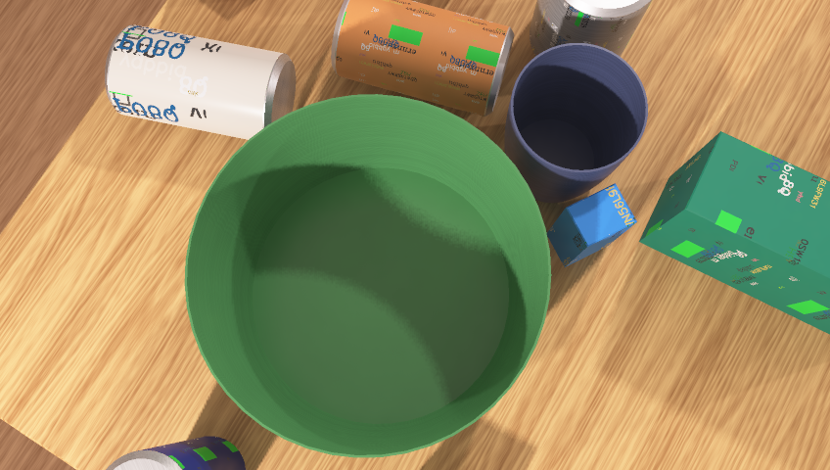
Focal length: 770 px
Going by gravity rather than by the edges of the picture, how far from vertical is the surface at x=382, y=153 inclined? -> 9°.
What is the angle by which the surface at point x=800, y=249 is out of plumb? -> 90°.
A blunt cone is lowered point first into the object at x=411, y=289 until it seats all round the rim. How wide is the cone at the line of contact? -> 21 cm.
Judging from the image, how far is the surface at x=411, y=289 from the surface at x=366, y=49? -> 17 cm.
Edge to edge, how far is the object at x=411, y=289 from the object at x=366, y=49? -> 4 cm.
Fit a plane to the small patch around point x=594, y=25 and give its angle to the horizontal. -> 90°.
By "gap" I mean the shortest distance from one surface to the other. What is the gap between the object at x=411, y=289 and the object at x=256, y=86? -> 3 cm.
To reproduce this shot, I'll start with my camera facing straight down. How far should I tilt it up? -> 11°.
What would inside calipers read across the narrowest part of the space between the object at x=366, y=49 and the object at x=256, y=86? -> 3 cm.
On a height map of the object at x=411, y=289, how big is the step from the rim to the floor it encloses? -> 12 cm.
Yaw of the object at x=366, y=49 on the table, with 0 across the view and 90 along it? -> 17°.
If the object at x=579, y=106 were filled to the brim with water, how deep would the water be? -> 11 cm.
